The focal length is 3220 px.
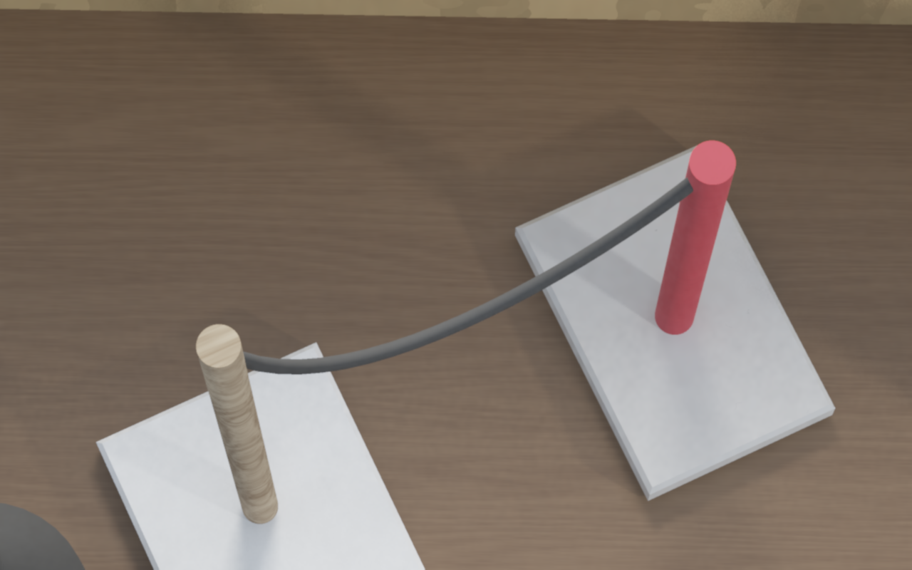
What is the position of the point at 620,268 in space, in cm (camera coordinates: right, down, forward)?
(6.7, -0.7, 131.3)

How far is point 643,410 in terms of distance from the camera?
1297 mm

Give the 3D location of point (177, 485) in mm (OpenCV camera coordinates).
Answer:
(-111, 80, 1288)

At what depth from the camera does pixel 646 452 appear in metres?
1.292

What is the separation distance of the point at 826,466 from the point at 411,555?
173mm

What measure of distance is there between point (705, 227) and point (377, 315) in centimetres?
20.2

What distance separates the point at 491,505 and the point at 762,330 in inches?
5.14

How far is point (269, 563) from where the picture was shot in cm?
127.9

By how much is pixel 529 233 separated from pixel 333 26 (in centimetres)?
12.7

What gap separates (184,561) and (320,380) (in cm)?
9.1

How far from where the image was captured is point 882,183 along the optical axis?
1.340 meters

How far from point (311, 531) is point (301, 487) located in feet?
0.061

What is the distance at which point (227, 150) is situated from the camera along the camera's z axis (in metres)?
1.343

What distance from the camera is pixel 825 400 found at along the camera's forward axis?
1.298 m

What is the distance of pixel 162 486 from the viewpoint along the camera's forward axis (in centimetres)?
128.7

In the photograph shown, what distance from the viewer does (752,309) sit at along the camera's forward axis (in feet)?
4.294

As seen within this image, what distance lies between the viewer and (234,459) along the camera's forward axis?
3.864 ft

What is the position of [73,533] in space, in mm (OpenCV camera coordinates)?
(-154, 100, 1297)
